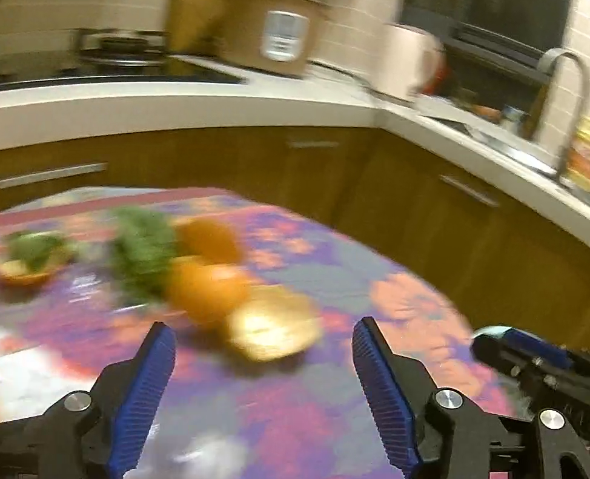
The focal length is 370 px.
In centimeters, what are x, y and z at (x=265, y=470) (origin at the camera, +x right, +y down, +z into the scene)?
(-1.5, 14.0, 19.4)

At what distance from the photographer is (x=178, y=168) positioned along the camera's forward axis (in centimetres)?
53.7

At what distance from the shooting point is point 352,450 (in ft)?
0.717

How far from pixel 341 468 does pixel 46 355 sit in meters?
0.216

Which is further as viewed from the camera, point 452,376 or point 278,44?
point 278,44

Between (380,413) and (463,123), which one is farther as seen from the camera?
(463,123)

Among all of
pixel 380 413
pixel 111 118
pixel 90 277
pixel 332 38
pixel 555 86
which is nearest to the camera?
pixel 380 413

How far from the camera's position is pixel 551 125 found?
1026 millimetres

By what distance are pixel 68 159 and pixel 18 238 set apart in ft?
0.536

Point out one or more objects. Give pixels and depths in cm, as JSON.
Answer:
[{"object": "peels", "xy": [272, 321], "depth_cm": 26.5}, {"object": "pale crumpled scrap", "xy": [208, 471], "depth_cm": 18.4}]

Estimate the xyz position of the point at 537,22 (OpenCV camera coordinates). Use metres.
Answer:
(0.918, -0.787, 0.983)

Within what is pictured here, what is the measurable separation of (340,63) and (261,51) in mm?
554

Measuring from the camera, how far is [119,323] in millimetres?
259

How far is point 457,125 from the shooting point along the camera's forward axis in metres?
1.082

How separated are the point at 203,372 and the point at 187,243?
0.326 feet

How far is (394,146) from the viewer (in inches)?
34.37

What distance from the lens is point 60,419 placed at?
0.062 metres

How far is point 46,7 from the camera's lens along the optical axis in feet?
2.062
